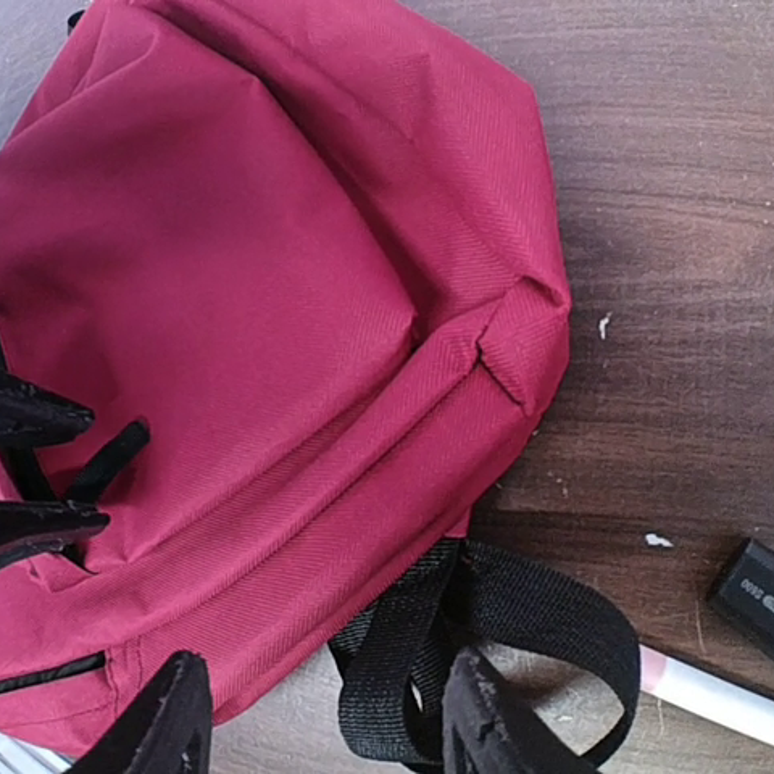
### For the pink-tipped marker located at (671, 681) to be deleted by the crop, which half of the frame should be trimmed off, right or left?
right

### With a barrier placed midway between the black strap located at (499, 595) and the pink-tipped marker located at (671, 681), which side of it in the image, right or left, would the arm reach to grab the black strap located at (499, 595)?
left

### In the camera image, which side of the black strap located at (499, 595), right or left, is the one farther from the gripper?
right

